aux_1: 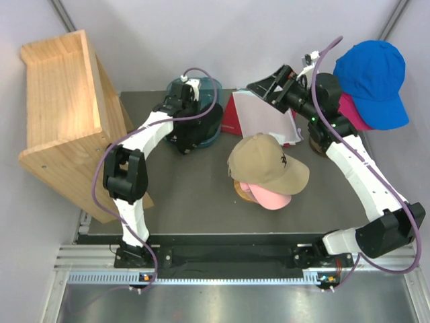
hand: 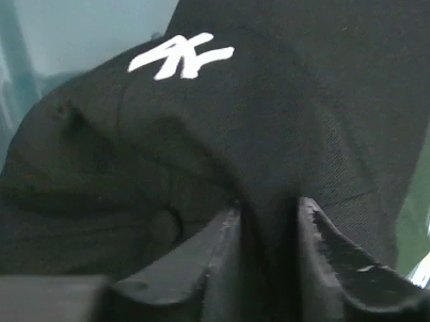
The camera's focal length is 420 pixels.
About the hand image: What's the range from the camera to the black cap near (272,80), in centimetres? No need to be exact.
15
